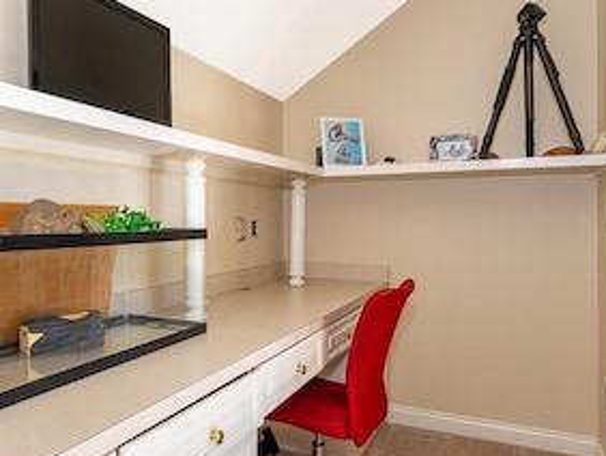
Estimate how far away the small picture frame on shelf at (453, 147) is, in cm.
255.7
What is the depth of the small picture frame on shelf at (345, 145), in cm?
278.9
